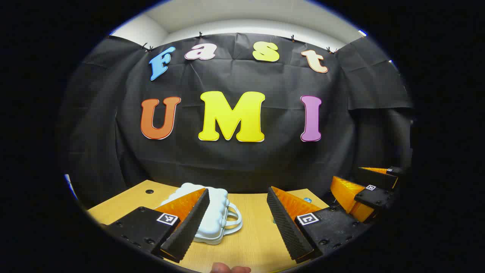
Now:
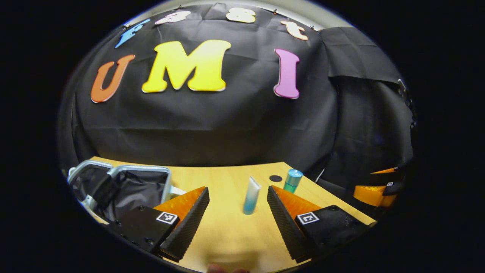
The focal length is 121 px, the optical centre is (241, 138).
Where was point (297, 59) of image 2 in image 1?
[319, 102]
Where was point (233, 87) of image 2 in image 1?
[270, 137]
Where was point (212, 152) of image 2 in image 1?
[254, 184]
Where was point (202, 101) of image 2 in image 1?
[249, 149]
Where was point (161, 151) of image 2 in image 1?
[216, 183]
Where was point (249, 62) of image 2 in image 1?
[281, 113]
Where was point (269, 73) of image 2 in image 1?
[297, 122]
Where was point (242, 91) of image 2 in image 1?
[277, 141]
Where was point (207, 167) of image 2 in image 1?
[250, 194]
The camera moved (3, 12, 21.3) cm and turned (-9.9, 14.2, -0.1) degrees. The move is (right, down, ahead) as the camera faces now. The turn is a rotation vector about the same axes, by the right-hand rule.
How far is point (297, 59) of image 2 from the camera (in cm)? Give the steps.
Match in image 1: (319, 102)
Lens distortion: too large to triangulate
Depth by eye ≈ 51.0 cm
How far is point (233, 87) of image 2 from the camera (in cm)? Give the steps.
Match in image 1: (270, 137)
Lens distortion: too large to triangulate
Depth by eye ≈ 46.0 cm
